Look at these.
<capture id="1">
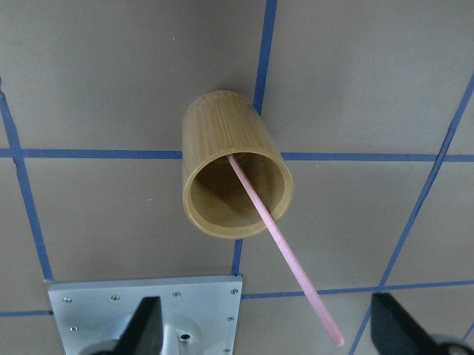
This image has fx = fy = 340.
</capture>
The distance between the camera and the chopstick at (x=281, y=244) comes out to 25 cm.
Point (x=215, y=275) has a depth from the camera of 48 cm.
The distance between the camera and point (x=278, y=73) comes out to 34 cm.
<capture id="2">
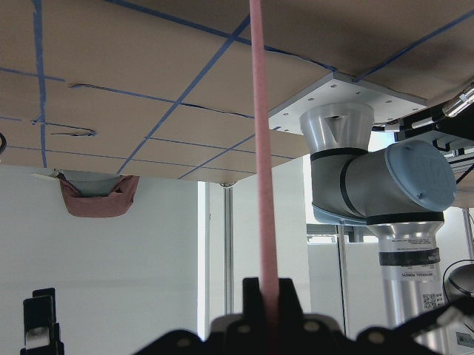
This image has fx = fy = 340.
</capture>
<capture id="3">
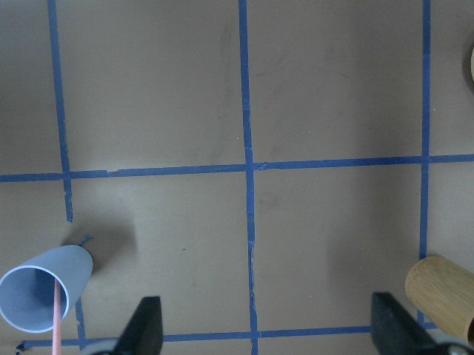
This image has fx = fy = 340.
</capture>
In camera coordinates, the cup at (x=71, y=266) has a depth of 41 cm.
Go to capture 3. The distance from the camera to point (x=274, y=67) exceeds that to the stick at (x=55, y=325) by 8 cm.
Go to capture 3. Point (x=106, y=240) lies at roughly 47 cm from the camera.
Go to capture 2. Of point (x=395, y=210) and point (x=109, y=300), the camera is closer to point (x=395, y=210).
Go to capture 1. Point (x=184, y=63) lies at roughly 32 cm from the camera.
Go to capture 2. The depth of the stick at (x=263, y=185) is 16 cm.
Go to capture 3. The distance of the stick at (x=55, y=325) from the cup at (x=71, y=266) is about 7 cm.
